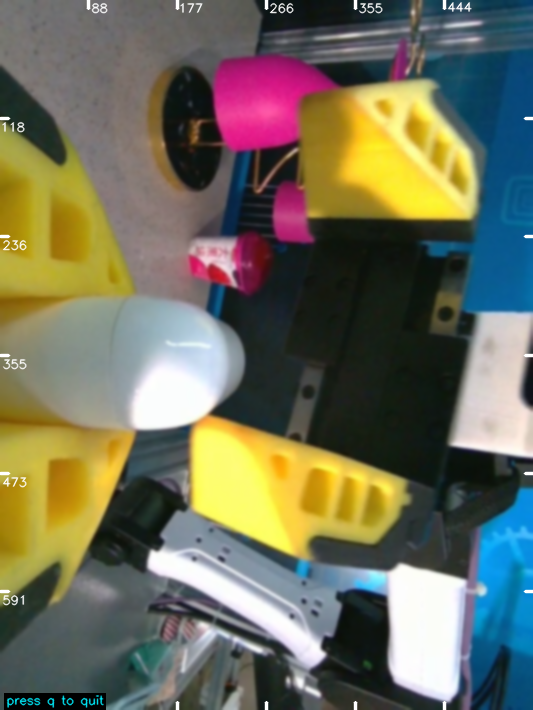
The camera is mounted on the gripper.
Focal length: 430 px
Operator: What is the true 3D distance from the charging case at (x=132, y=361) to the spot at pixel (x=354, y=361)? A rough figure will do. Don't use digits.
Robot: eleven centimetres
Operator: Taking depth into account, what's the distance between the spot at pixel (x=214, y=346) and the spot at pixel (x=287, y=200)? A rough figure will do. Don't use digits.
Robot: fifty-five centimetres
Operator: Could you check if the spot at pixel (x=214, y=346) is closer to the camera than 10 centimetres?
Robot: yes
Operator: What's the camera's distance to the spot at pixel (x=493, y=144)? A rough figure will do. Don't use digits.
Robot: sixty-seven centimetres
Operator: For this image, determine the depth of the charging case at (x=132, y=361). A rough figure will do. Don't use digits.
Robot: six centimetres
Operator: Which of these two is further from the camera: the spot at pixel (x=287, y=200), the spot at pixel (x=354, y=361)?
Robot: the spot at pixel (x=287, y=200)
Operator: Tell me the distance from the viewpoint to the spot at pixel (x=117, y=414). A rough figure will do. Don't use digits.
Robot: six centimetres
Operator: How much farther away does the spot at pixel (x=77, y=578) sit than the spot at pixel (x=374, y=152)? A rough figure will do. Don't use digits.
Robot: forty-five centimetres
